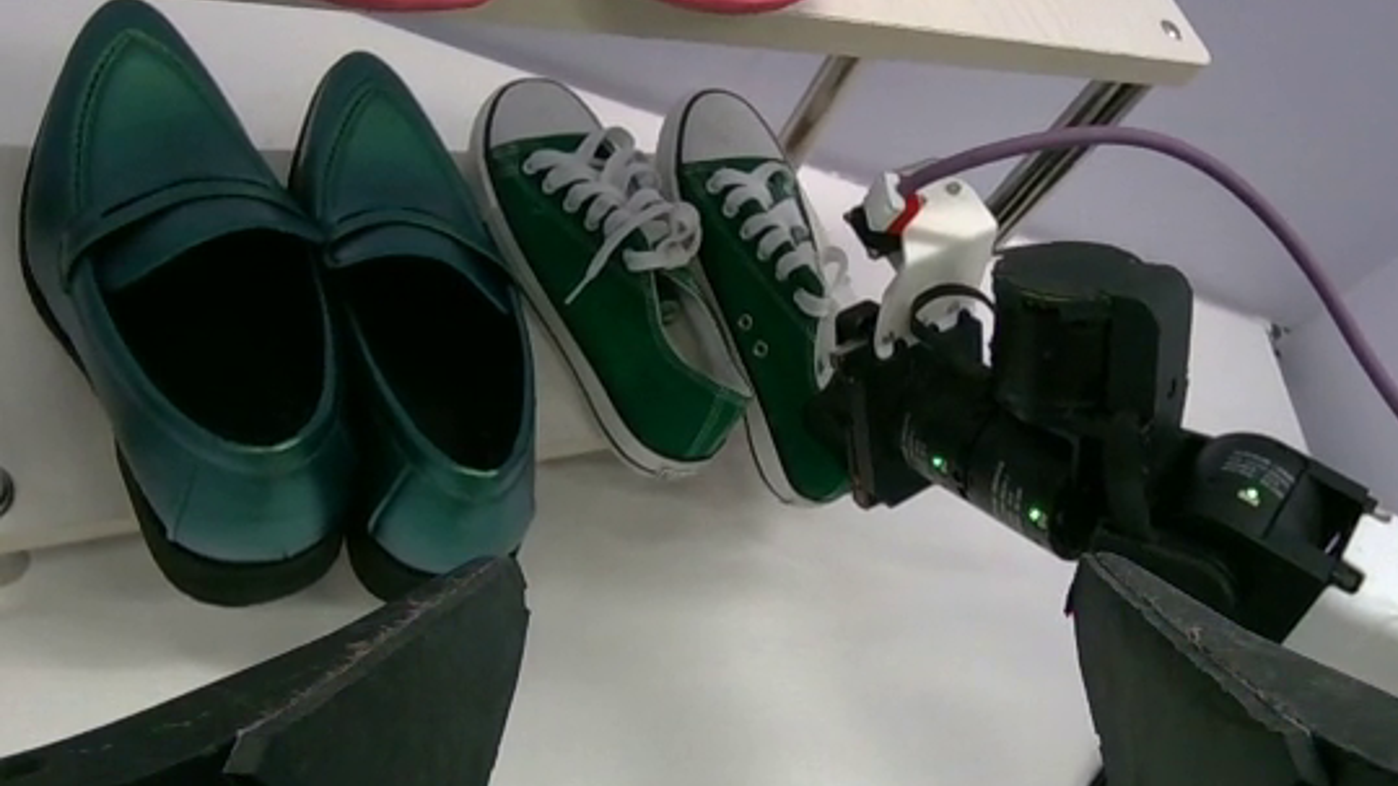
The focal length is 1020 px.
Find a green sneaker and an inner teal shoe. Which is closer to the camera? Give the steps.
Green sneaker: pixel (597, 247), depth ≈ 52.9 cm
Inner teal shoe: pixel (169, 255), depth ≈ 38.4 cm
Compare the depths: 38.4 < 52.9
Answer: inner teal shoe
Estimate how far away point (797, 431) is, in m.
0.565
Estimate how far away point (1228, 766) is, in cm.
9.2
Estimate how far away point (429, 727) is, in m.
0.115
